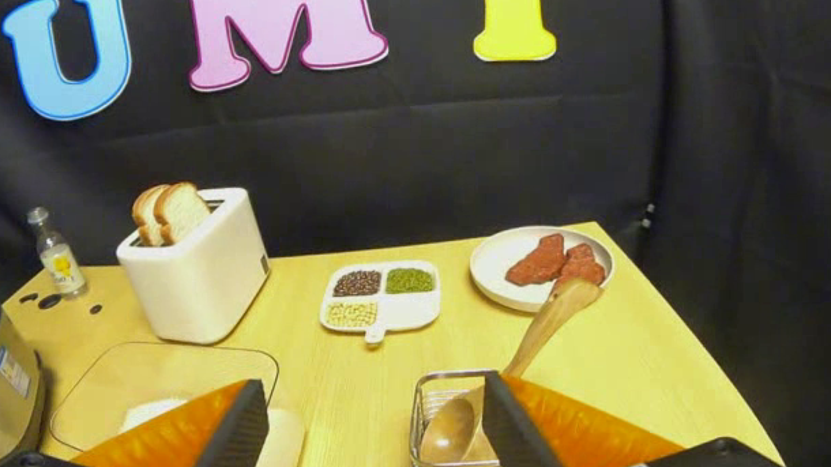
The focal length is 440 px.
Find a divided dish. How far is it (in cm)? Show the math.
Location: (380, 298)
Edge pixels: (321, 308), (442, 298)
Apparent span = sqrt((442 - 321)**2 + (308 - 298)**2) = 121 px
Physical span ~ 15.6 cm
Distance = focal length * physical span / apparent span = 440 * 15.6 / 121 = 56.7 cm
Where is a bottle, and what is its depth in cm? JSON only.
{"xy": [53, 251], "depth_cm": 60.1}
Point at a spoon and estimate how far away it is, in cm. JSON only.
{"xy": [448, 430], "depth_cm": 28.4}
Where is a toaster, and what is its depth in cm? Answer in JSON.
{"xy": [195, 271], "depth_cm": 47.7}
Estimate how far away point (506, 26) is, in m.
0.710
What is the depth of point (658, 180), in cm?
82.6
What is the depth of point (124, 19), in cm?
63.8
